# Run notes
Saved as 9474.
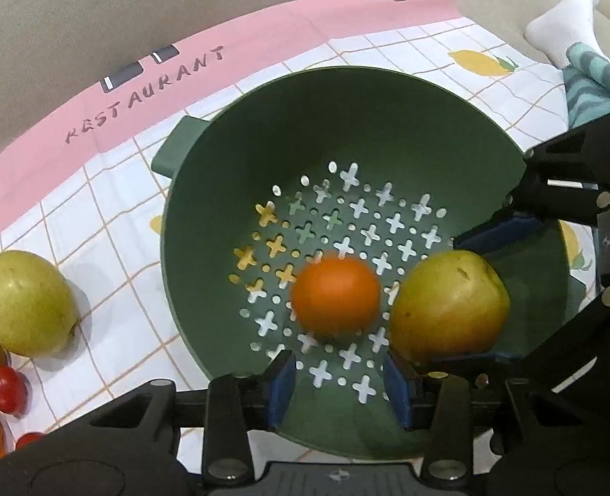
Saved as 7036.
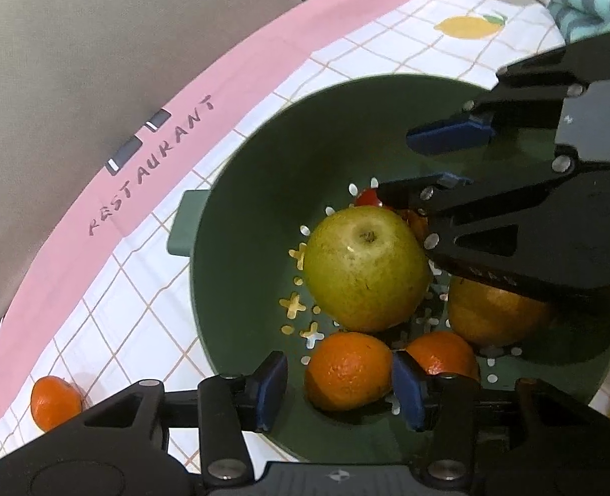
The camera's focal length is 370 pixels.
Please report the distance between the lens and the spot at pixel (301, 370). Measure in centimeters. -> 19.1
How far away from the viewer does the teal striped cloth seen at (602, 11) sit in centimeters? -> 18.4
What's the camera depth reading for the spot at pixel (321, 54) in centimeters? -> 31.5
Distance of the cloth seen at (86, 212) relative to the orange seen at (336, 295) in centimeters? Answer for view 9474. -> 19.5
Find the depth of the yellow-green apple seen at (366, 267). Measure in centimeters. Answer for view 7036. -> 15.6
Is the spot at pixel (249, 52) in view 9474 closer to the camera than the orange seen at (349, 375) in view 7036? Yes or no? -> no
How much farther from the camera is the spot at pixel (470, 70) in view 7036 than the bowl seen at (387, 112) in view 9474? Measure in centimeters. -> 6.5
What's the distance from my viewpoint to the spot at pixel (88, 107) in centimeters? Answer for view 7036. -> 31.3
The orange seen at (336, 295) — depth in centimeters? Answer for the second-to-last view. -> 17.2
